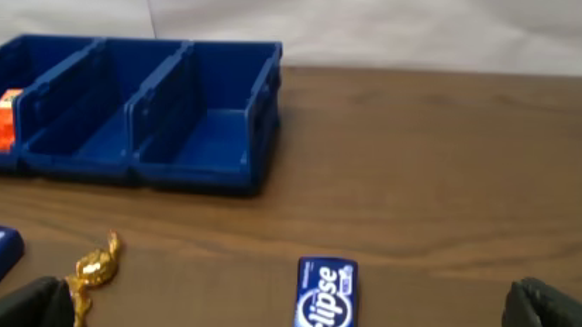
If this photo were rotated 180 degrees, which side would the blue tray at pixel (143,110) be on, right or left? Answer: right
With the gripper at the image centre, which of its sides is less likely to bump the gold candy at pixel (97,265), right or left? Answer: right
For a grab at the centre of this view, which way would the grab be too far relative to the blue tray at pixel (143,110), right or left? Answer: right
